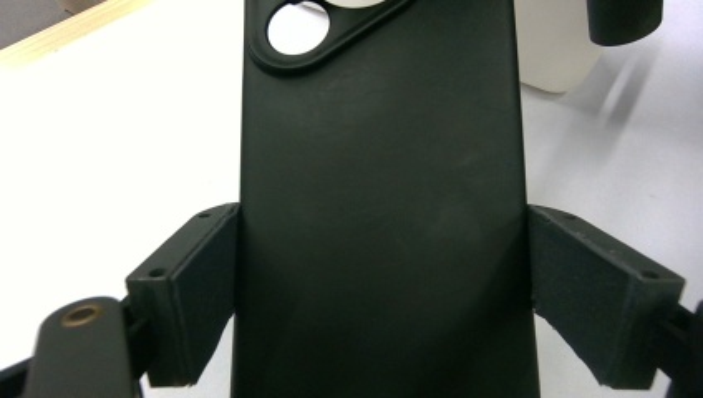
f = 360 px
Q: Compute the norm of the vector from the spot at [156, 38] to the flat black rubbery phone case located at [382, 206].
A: ~325 mm.
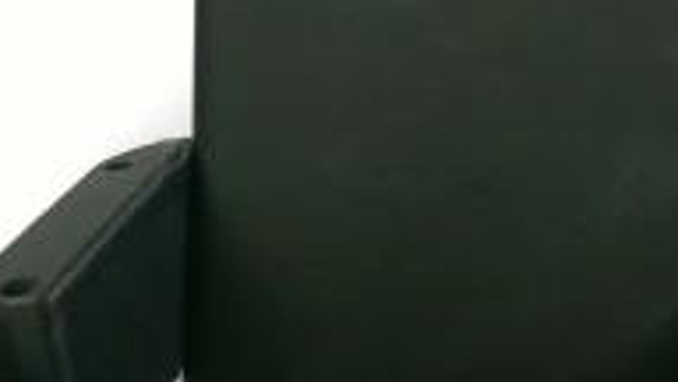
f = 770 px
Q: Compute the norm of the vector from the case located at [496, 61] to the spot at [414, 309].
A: ~30 mm.
